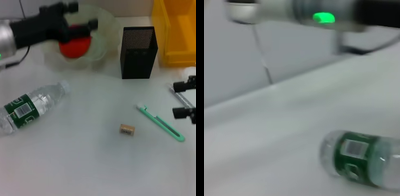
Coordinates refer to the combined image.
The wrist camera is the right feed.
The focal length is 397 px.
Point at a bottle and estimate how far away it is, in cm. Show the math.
Position in the image: (389, 162)
Endpoints: (386, 190), (395, 138)
Span in the image = √((395 − 386)² + (190 − 138)²) = 53 px
Actual span ≈ 6.2 cm
Depth = focal length × actual span / span in the image = 397 × 6.2 / 53 = 46.4 cm
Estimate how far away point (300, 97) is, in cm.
81.1
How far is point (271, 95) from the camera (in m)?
0.861
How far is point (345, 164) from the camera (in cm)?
49.3
